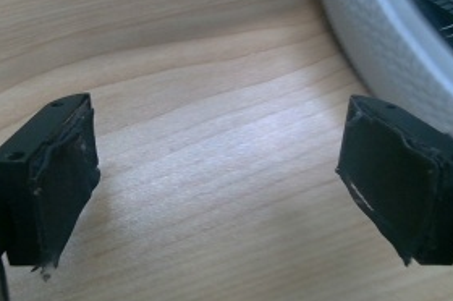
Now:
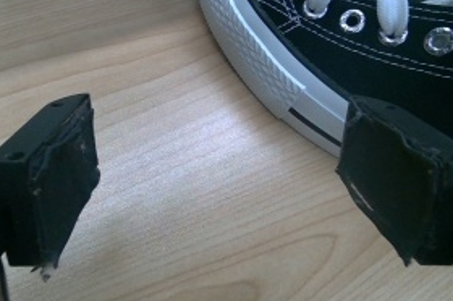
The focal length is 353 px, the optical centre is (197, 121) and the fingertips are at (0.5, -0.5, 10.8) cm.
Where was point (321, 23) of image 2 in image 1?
out of view
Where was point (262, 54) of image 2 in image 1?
[417, 62]
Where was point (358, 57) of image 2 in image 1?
out of view
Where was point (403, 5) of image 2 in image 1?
out of view
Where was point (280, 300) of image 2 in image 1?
out of view
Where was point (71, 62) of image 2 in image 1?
[166, 54]
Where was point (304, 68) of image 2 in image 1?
out of view
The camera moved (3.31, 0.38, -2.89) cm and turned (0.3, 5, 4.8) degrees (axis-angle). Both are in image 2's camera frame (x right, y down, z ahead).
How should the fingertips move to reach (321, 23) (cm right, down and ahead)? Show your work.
Match in image 1: out of view, so can't triangulate
Estimated depth ≈ 14.5 cm
Right of the camera = (x - centre x) · depth / focal length = (321 - 197) · 14.5 / 353 = 5.1 cm
Down from the camera = (y - centre y) · depth / focal length = (23 - 121) · 14.5 / 353 = -4.0 cm
Offset = (right, down, depth) - fingertips = (5.1, -4.0, 14.5) - (0.5, -0.5, 10.8) = (4.6, -3.5, 3.7) cm
Between the fingers? no
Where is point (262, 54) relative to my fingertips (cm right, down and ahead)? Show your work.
Match in image 1: (417, 62)
Lens distortion: small
With the camera's turn undone = (417, 62) rotated by (-0.3, -5, -4.8) degrees = (371, 51)
Disparity in x = 371 - 262 = 109 px
Pixels from centre = 371 - 197 = 174 px
Depth = (focal length · move right - pixels from centre · move ahead) / disparity = (353 · 3.31 - 174 · (-2.89)) / 109 = (1168.43 - (-502.86)) / 109 = 1671.29 / 109 = 15.3 cm
Right of the camera = (x - centre x) · depth / focal length = (262 - 197) · 15.3 / 353 = 2.8 cm
Down from the camera = (y - centre y) · depth / focal length = (54 - 121) · 15.3 / 353 = -2.9 cm
Offset = (right, down, depth) - fingertips = (2.8, -2.9, 15.3) - (0.5, -0.5, 10.8) = (2.3, -2.4, 4.5) cm
Between the fingers? no
